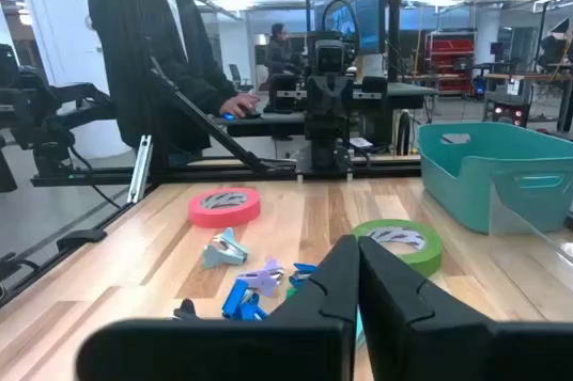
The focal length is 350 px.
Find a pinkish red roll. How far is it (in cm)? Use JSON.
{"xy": [225, 206], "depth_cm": 58.1}
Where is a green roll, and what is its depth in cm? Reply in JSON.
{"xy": [389, 231], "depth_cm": 48.2}
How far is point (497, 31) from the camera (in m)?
4.391
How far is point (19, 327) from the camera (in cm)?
34.5
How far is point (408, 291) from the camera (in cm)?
6.9
